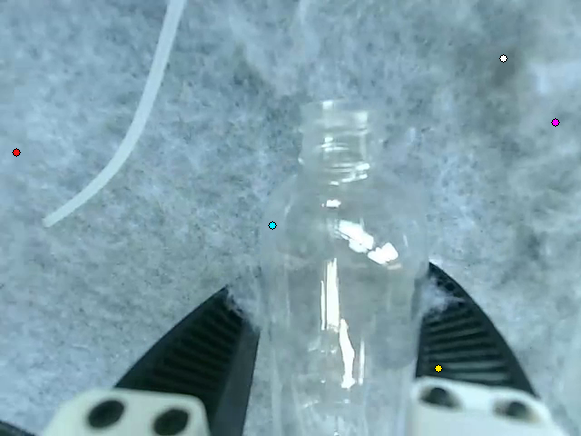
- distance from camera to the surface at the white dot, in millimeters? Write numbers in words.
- one hundred one millimetres
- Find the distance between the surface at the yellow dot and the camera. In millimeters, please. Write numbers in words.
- eighty-seven millimetres
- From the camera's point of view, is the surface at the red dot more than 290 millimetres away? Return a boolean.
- false
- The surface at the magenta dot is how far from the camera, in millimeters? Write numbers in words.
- one hundred six millimetres
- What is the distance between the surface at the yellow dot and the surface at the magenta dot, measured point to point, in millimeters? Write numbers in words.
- seventy-one millimetres
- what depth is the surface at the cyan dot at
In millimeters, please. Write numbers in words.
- one hundred twenty-one millimetres
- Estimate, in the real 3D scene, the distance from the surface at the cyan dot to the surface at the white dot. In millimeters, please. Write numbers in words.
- seventy-four millimetres
